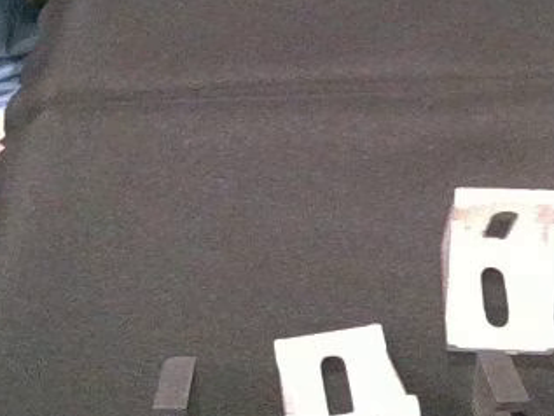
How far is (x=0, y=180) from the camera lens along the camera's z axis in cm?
27.7

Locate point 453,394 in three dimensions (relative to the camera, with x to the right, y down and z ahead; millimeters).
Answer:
(57, 59, 227)

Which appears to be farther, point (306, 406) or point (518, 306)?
point (518, 306)

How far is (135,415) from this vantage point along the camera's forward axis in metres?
0.228

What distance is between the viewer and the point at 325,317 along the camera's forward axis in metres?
0.242

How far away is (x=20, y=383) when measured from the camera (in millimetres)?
235

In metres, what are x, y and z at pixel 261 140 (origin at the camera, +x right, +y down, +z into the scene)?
(-0.006, -0.028, 0.279)

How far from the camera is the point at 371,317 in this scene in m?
0.241

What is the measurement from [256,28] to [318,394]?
0.168 meters

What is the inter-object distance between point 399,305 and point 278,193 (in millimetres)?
62

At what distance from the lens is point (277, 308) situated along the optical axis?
0.244m

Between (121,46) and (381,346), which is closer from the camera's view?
(381,346)

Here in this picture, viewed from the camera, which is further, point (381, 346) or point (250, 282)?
point (250, 282)

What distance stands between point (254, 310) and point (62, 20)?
0.566ft

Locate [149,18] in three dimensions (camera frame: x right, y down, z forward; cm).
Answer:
(-6.0, -8.9, 31.5)

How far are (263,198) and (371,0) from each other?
0.117 metres

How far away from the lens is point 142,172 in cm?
27.4

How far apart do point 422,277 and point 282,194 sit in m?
0.060

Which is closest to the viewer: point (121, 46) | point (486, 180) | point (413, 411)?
point (413, 411)

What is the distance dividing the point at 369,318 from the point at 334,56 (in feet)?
0.393

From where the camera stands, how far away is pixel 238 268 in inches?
9.91

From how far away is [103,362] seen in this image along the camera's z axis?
23.7cm

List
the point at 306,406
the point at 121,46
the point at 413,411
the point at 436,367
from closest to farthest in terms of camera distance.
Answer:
the point at 413,411
the point at 306,406
the point at 436,367
the point at 121,46
